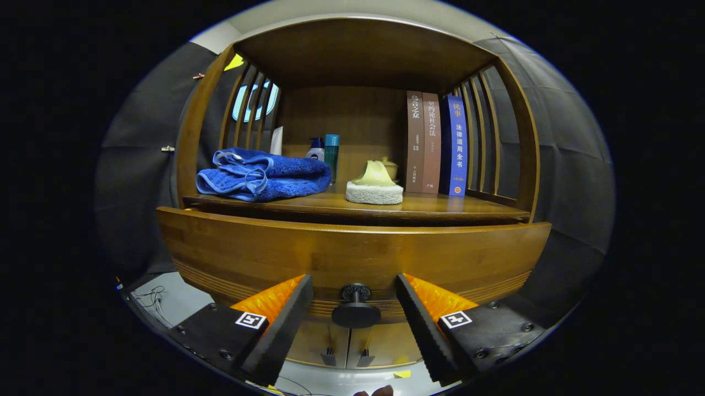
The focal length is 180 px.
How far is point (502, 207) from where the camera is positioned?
0.22m

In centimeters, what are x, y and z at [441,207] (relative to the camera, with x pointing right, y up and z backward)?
(10.5, -0.2, -20.6)

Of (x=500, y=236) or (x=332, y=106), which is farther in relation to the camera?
(x=332, y=106)

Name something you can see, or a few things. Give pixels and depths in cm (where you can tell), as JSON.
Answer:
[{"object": "counter", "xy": [440, 208]}, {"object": "drawer", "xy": [352, 256], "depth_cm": 13.5}, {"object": "folded blue towel", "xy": [263, 175]}]

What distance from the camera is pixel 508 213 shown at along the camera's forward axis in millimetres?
177

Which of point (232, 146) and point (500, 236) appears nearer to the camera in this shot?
point (500, 236)

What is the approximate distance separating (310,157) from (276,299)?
1.394ft

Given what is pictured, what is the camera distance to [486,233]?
13.6 cm

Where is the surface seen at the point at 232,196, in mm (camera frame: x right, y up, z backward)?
(-152, 12, -184)

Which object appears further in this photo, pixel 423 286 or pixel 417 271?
pixel 417 271

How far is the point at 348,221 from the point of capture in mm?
175

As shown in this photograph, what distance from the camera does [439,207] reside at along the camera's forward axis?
0.20m

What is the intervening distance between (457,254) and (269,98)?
563 millimetres

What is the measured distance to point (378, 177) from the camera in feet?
0.70

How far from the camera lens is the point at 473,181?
35.9 cm

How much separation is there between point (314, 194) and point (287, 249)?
0.14 metres

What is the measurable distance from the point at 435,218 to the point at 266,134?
47.6 cm

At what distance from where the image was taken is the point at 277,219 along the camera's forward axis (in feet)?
0.58
